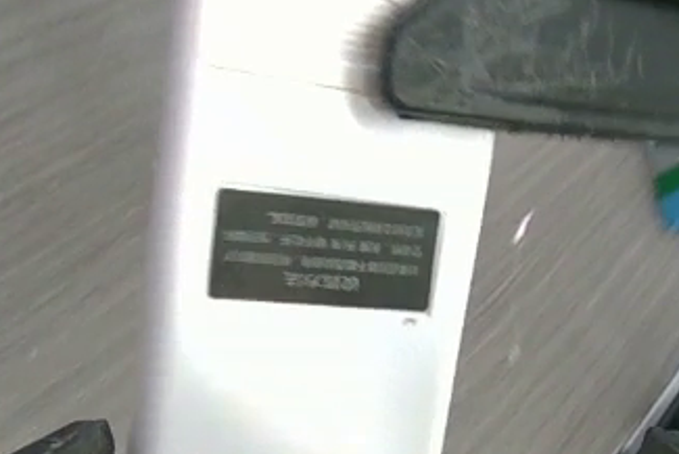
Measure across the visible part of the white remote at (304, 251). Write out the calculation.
Physical span: about 5.1 cm
Endpoints: (153, 232), (470, 273)
Span in pixels = sqrt((470 - 153)^2 + (273 - 232)^2) = 320 px
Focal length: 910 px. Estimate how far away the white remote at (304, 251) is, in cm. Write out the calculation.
Distance from the camera = focal length * physical span / span in pixels = 910 * 5.1 / 320 = 14.5 cm
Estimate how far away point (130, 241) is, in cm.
42.1
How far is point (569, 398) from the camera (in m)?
0.569
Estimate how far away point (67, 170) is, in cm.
41.2
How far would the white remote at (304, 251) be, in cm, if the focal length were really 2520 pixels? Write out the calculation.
Distance from the camera = focal length * physical span / span in pixels = 2520 * 5.1 / 320 = 40.2 cm
